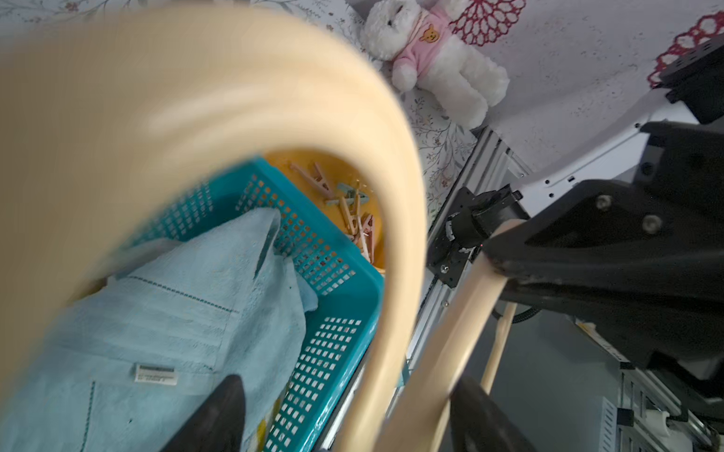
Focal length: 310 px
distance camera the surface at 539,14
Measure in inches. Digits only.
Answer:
22.6
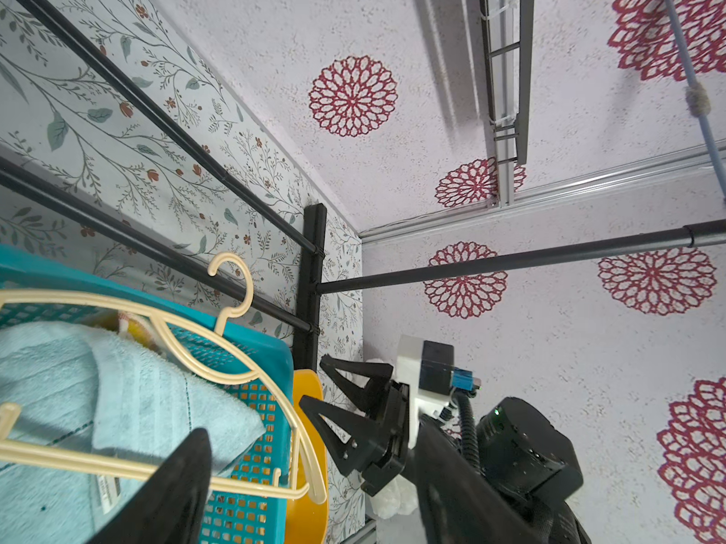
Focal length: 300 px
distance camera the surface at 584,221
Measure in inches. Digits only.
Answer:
32.4
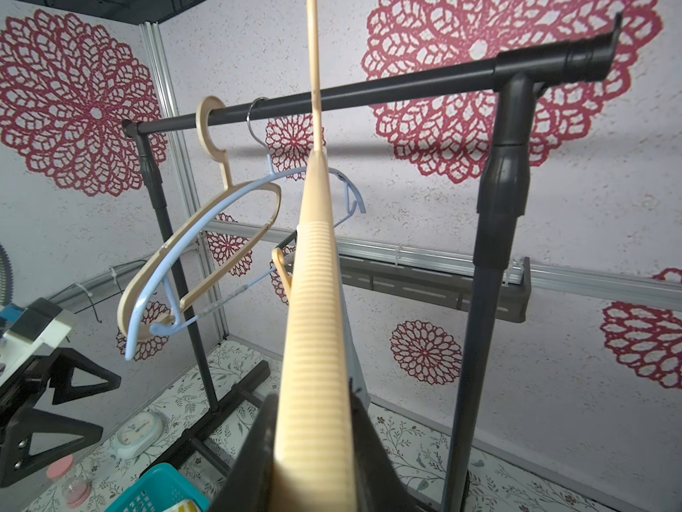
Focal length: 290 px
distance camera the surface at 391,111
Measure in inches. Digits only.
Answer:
21.2
